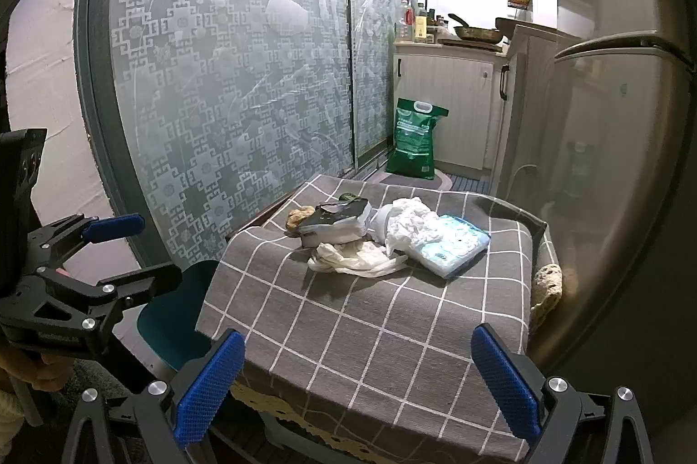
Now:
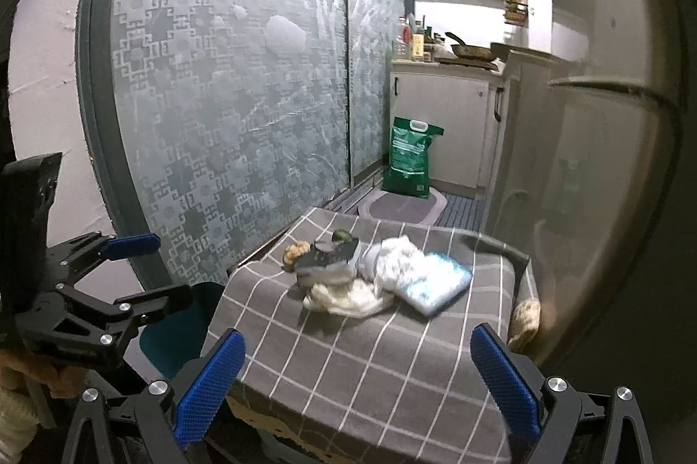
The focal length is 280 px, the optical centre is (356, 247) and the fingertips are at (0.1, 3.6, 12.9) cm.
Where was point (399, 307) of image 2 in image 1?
[413, 270]
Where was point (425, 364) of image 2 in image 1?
[446, 329]
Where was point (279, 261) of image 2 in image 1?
[281, 226]
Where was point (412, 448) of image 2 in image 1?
[433, 427]
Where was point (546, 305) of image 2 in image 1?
[567, 271]
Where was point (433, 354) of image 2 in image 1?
[455, 318]
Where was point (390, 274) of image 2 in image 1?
[403, 232]
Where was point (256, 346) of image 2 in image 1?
[256, 315]
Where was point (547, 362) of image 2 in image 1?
[567, 337]
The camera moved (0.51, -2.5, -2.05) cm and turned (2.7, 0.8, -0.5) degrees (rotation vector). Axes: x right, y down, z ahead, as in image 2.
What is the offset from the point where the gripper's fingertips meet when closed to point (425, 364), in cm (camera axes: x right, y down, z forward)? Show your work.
Match in image 1: (446, 329)
Lens distortion: too large to triangulate
Estimated depth ≈ 19.3 cm
Right of the camera ≈ 5.2 cm
Down from the camera ≈ 8.9 cm
From the fingertips = (right, down, depth) − fingertips = (5.2, 8.9, 19.3) − (0.1, 3.6, 12.9) = (5.1, 5.3, 6.4) cm
Between the fingers? no
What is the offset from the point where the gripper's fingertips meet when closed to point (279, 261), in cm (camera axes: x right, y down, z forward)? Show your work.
Match in image 1: (281, 226)
Lens distortion: too large to triangulate
Estimated depth ≈ 31.1 cm
Right of the camera ≈ -8.8 cm
Down from the camera ≈ 1.6 cm
From the fingertips = (right, down, depth) − fingertips = (-8.8, 1.6, 31.1) − (0.1, 3.6, 12.9) = (-8.9, -2.0, 18.2) cm
Between the fingers? no
